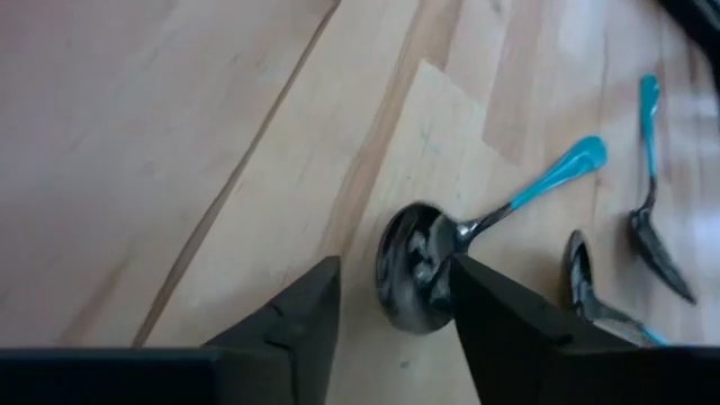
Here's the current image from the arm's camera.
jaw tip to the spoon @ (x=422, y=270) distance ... 0.3 in
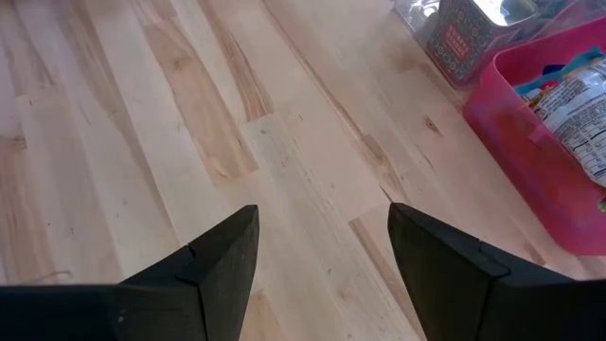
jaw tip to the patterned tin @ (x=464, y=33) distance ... 10.8 in
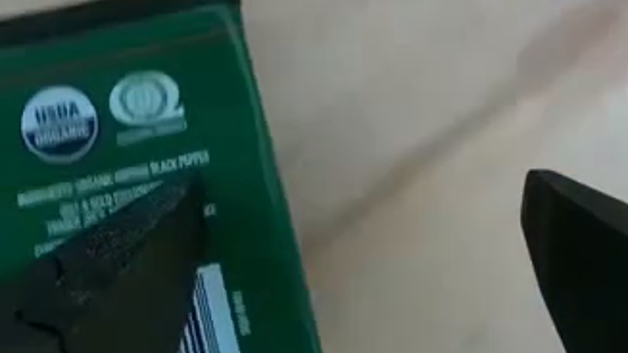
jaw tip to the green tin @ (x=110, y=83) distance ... 1.9 in
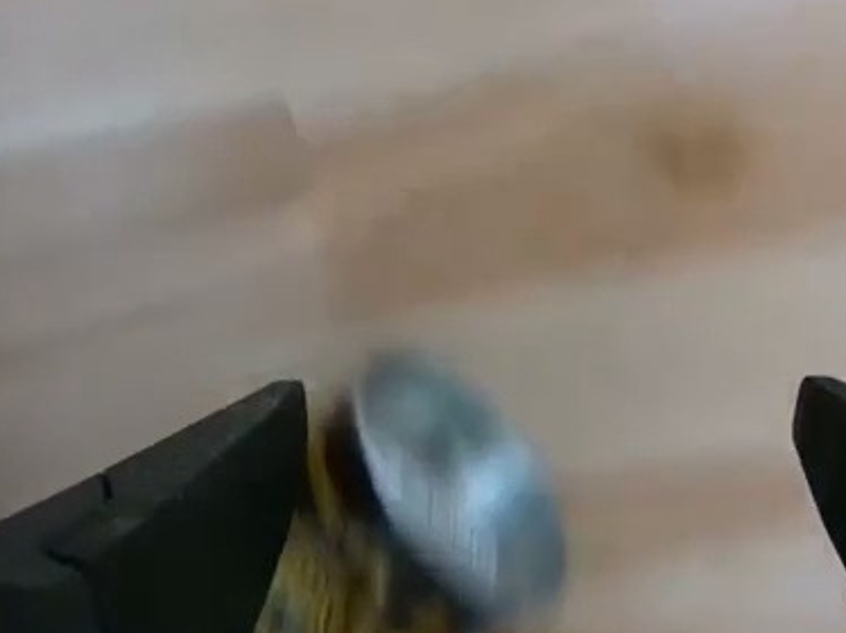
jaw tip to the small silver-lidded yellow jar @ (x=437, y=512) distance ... 1.6 in
